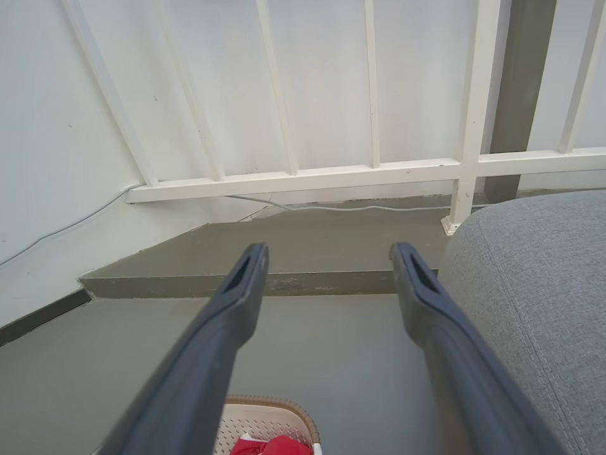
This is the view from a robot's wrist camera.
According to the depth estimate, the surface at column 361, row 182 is 71.6 cm from the camera.
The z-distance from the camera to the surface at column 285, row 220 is 93.8 cm.
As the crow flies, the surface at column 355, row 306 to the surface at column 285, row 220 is 35.4 cm.
